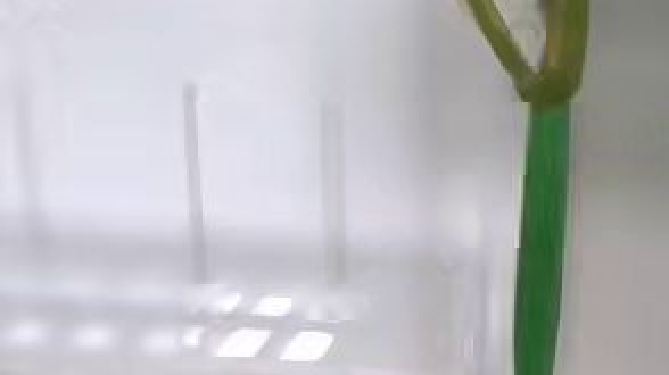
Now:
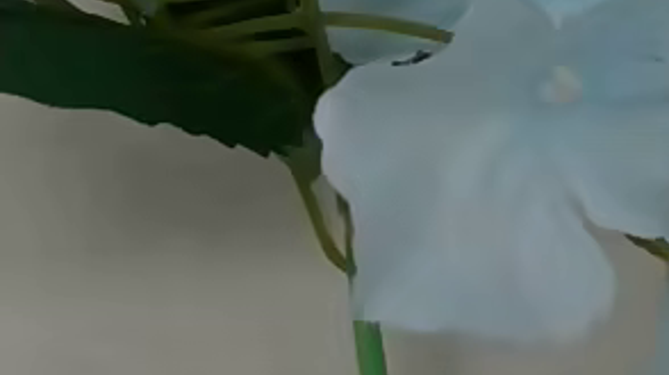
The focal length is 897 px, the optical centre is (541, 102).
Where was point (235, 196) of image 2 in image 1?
out of view
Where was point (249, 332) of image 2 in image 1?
out of view
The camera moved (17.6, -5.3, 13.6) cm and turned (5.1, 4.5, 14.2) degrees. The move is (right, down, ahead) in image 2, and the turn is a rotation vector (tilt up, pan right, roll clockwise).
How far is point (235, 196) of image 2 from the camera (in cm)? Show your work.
In image 1: out of view, so can't triangulate
Depth by eye ≈ 17.5 cm
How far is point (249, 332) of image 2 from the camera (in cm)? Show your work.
In image 1: out of view, so can't triangulate
Depth by eye ≈ 17.8 cm
